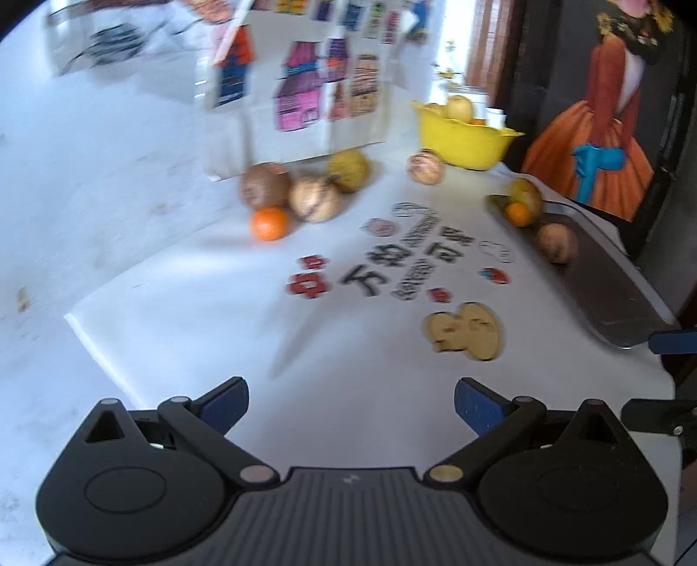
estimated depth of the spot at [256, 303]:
226 millimeters
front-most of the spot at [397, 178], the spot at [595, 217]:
the spot at [397, 178]
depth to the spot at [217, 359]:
185 millimeters
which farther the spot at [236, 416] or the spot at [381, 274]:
the spot at [381, 274]
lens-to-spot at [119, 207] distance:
205 millimeters
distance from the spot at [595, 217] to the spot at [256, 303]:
701 millimeters
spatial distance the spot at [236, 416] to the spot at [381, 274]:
182 millimeters
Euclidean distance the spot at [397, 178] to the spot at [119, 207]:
377 millimeters
